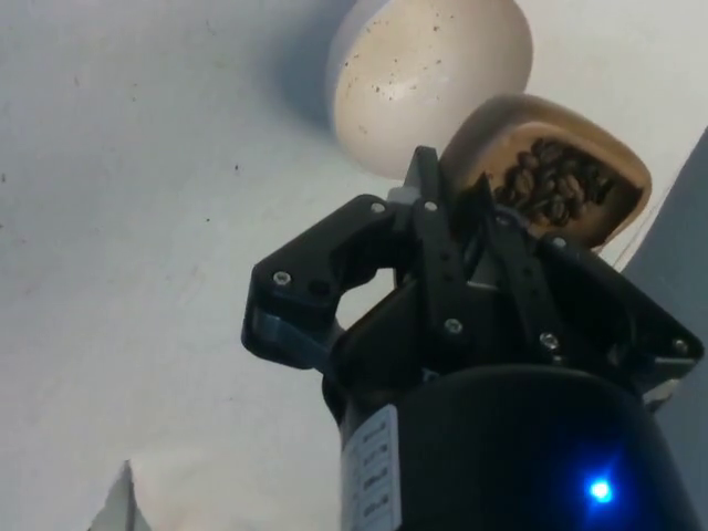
> Which one is more in the foreground, pixel x=75, y=71 or pixel x=308, y=172?
pixel x=75, y=71
> Find the depth of pixel x=339, y=75. Answer in mm.
334
> Pixel x=23, y=357 closer than pixel x=224, y=492?
Yes
